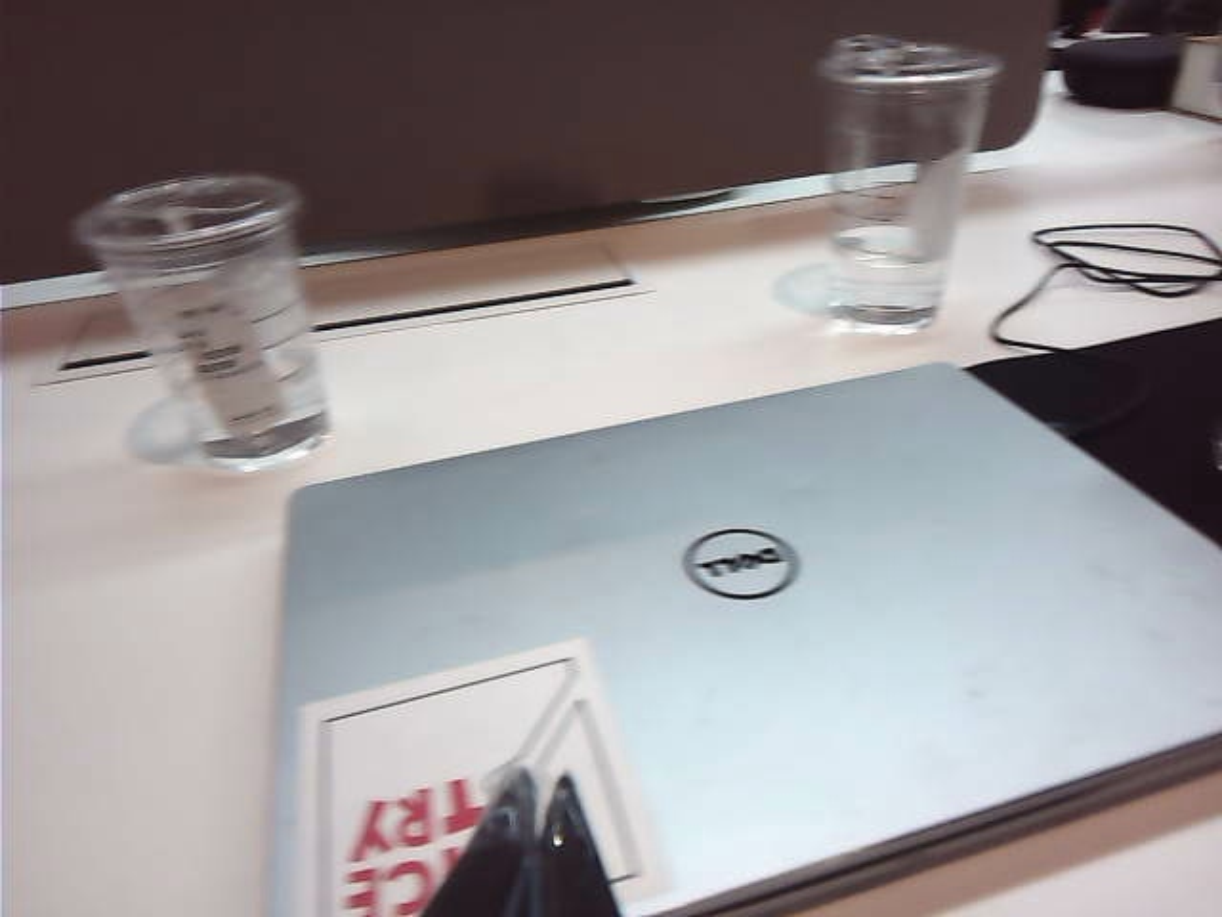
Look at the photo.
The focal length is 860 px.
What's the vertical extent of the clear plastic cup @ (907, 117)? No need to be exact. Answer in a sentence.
It's 6 in tall.
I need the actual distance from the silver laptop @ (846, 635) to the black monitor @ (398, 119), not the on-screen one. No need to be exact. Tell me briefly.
Roughly 21 in.
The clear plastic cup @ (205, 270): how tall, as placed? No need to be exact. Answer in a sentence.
It's 5 in tall.
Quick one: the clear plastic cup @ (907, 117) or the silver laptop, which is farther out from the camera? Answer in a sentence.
The clear plastic cup sits farther back.
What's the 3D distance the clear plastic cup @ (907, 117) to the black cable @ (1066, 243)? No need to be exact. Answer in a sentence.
It comes to 10 in.
